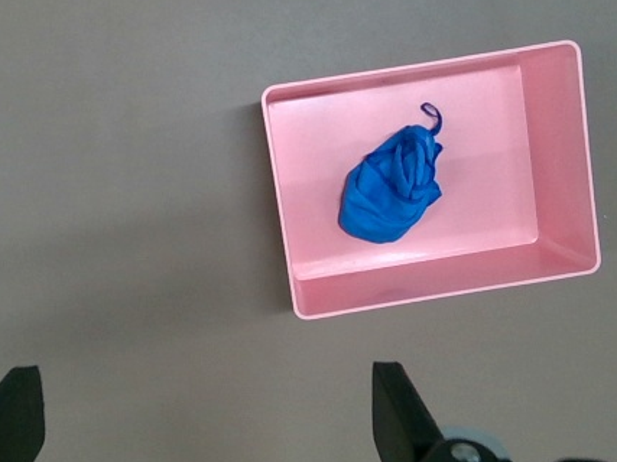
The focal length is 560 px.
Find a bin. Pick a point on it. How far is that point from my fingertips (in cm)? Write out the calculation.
Where the fingertips would meet: at (208, 374), depth: about 16.4 cm
Bin: at (559, 155), depth: about 60.7 cm
Ahead = object depth - fingertip depth = 60.7 - 16.4 = 44.3 cm
Right of the fingertips: about 35.5 cm
Down from the fingertips: about -7.7 cm
Straight-line distance = sqrt(ahead^2 + right^2 + down^2) = sqrt(44.3^2 + 35.5^2 + (-7.7)^2) = 57.3 cm
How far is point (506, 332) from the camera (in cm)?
68.3
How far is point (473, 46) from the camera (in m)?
0.64
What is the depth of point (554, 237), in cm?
64.2
